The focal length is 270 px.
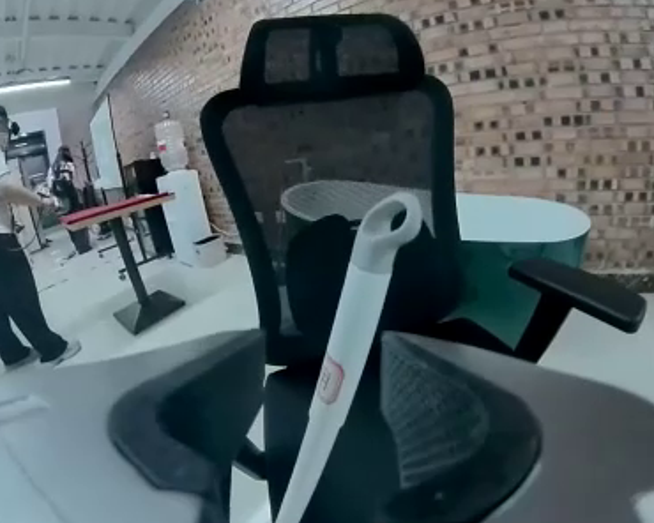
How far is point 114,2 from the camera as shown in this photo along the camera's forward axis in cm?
144.8

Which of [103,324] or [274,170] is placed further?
[103,324]

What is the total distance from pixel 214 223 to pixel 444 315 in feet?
7.398

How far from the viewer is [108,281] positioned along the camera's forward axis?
6.771ft

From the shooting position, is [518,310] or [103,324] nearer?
[518,310]

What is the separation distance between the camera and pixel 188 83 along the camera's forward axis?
1.812 m

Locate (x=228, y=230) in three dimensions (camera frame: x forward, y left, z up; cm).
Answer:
(229.5, 88.1, 25.8)

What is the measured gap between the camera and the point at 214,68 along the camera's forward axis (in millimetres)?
1597

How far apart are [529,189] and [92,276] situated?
139.28 inches

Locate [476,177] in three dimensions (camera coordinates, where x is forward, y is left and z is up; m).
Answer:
(1.139, -0.726, 0.379)

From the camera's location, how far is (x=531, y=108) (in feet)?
2.839

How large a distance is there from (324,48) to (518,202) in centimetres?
107.4

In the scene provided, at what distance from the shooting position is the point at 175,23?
1582 mm

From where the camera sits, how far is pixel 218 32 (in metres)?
1.434

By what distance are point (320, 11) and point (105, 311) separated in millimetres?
2433

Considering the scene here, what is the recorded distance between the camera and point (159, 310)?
5.068ft

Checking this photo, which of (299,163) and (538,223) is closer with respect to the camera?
(299,163)

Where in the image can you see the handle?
[340,357]
